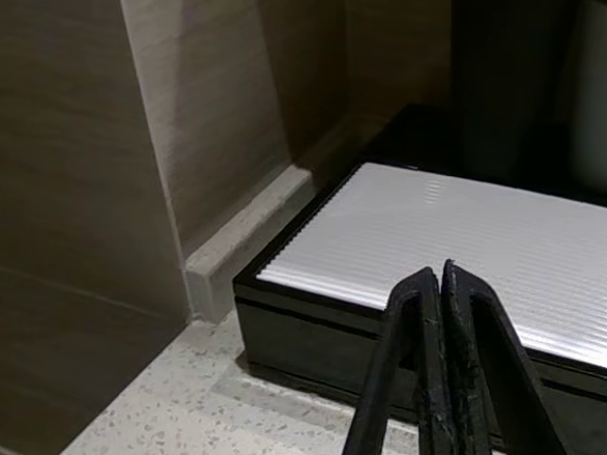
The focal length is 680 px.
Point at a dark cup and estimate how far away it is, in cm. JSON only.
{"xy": [515, 7], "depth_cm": 38.5}
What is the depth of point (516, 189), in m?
0.425
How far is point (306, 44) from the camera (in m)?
0.483
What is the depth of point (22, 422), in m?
0.632
